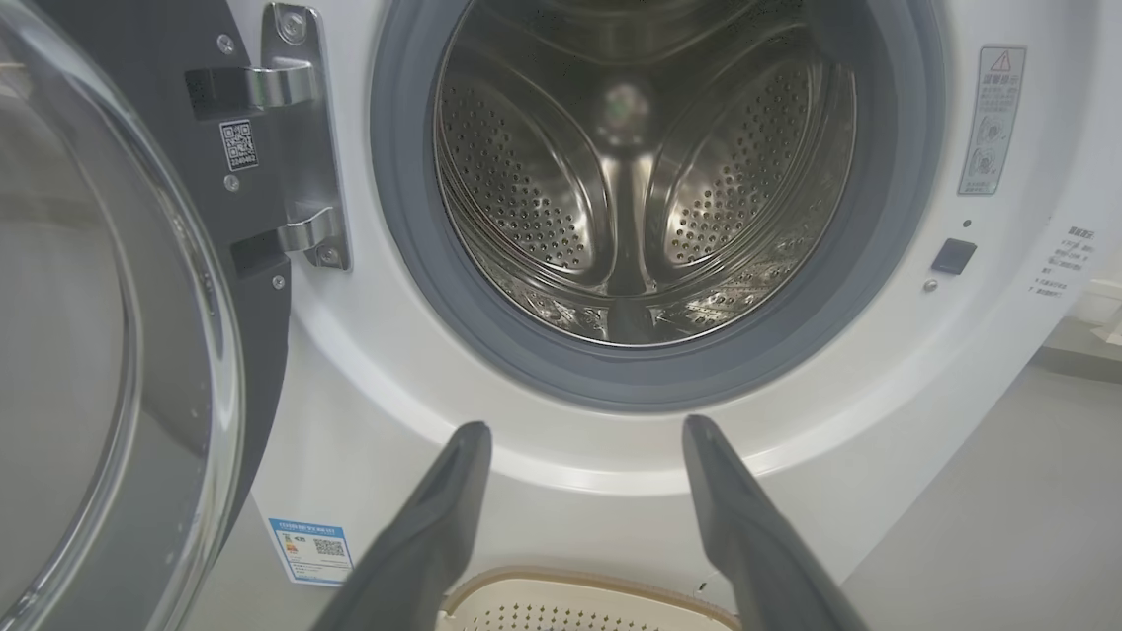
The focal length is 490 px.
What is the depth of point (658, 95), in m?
0.533
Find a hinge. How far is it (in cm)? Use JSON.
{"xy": [303, 138], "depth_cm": 25.1}
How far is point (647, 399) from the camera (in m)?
0.382
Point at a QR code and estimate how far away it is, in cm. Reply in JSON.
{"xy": [239, 144], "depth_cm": 21.2}
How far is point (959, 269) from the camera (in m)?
0.313
